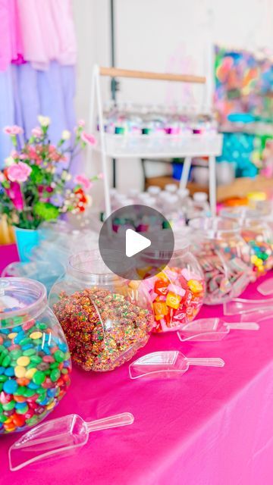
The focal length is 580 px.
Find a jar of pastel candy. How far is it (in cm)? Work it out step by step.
Pixel: (101, 312)
Opposite edges: (76, 255), (120, 364)
Apparent span = √((120 − 76)² + (364 − 255)²) = 118 px
Actual span ≈ 18.9 cm
Depth = focal length × actual span / apparent span = 580 × 18.9 / 118 = 92.9 cm
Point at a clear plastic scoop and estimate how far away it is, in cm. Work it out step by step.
Pixel: (58, 438)
Opposite edges: (8, 456), (130, 414)
Apparent span = √((130 − 8)² + (456 − 414)²) = 129 px
Actual span ≈ 17.9 cm
Depth = focal length × actual span / apparent span = 580 × 17.9 / 129 = 80.5 cm
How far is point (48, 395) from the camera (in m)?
0.81
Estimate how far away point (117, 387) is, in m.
0.91
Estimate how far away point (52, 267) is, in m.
1.19
